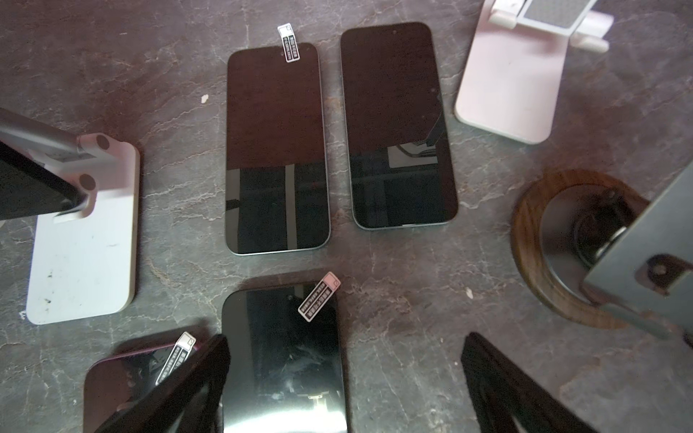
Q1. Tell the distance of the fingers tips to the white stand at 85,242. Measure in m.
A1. The fingertips are 0.185 m from the white stand at 85,242.

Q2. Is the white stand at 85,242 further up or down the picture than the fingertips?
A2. In the picture, the white stand at 85,242 appears further up.

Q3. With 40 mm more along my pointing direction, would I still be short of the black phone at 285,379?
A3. No

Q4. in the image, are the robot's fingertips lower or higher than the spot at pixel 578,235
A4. The robot's fingertips are lower in the image.

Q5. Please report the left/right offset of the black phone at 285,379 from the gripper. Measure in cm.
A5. 3.2 cm left or so.

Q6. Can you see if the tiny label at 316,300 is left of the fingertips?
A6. Yes

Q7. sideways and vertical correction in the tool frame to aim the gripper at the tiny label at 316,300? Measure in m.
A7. Aligning the claw with the tiny label at 316,300 in the gripper frame takes 0.014 m left and 0.025 m down.

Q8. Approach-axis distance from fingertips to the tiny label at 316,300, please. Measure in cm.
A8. 4.8 cm ahead.

